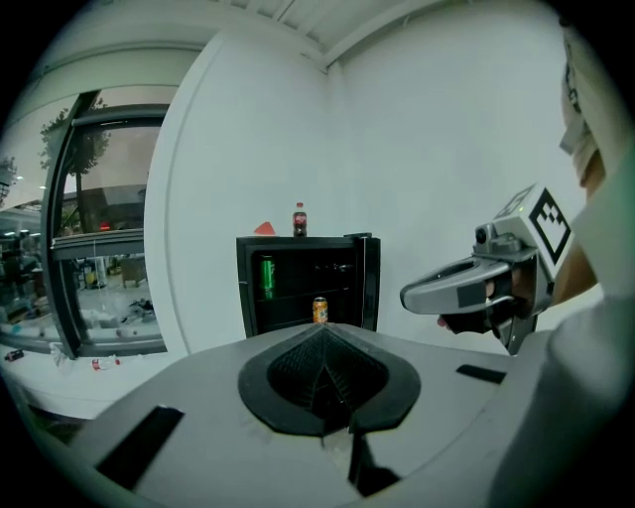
Prompt: Check which of pixel 255,241 and pixel 371,140 is farther from the camera. Return JSON.
Response: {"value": "pixel 371,140"}

Prompt: Please identify which of pixel 350,194 and pixel 373,273 is nearest the camera. Return JSON.
Response: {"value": "pixel 373,273"}

Prompt: What is the depth value of pixel 193,291 (cm)? A rough figure will do. Return JSON.
Response: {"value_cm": 49}

Prompt: How far into the scene is pixel 266,307, counting from the camera (cm)? A rough figure will do. Return JSON.
Response: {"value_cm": 57}

Prompt: Report the depth value at pixel 382,120. (Unit: cm) A rough figure will do. Return JSON.
Response: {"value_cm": 65}

Prompt: I need the actual distance from pixel 255,241 to pixel 373,273, not the on-screen one. (Unit: cm) A rough figure will do. Return JSON.
Response: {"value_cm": 34}

